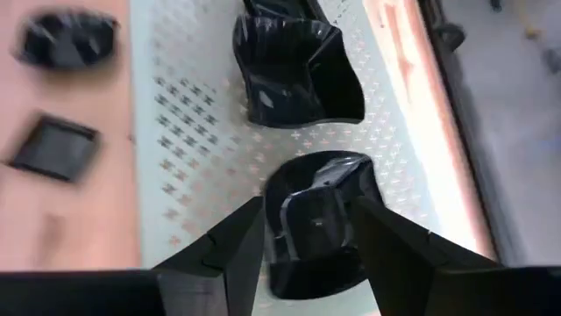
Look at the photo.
Q: To get the square plate located at <57, 150> more centred, should the arm rotate the camera a bit right?
A: no
Q: Which direction, right or left, would a camera pan that heads away from the smaller dish located at <67, 40>?
A: right
